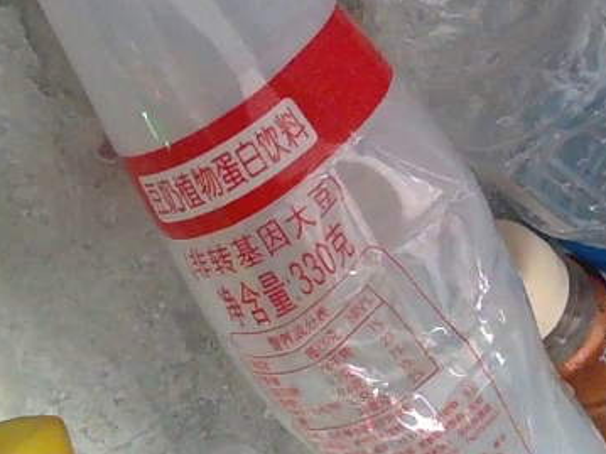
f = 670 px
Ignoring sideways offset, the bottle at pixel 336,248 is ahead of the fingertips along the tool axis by 0.7 inches.
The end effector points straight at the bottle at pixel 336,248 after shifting 0.1 inches to the left and 0.9 inches up.
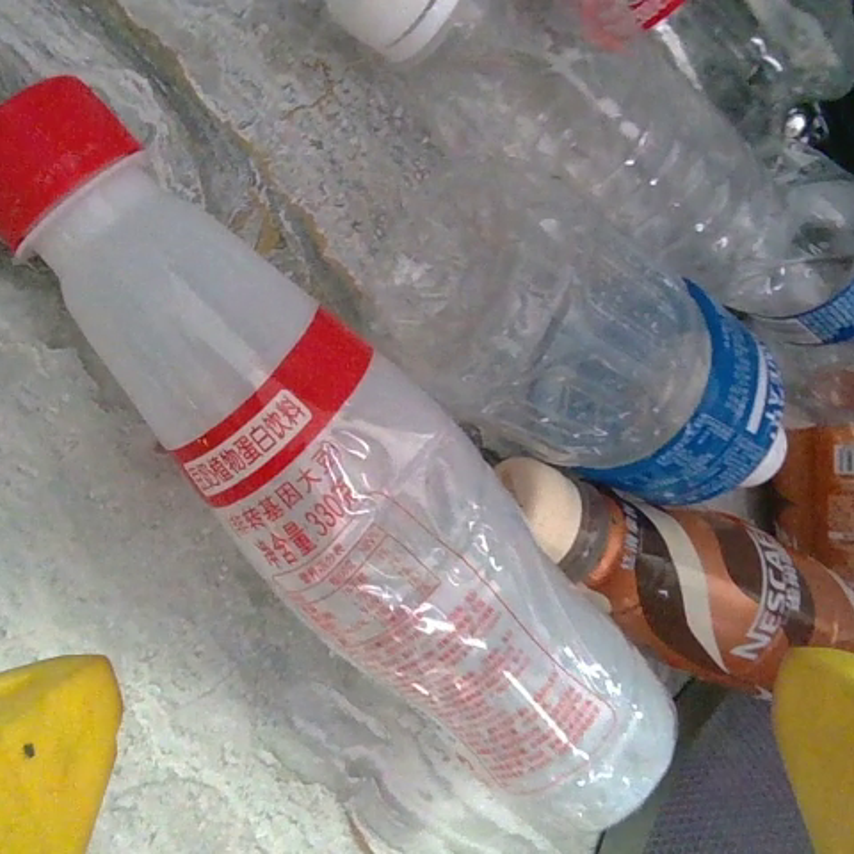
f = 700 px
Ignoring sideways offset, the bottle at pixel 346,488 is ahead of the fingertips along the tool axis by 1.9 inches.
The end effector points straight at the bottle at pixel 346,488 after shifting 0.7 inches to the left and 0.1 inches up.
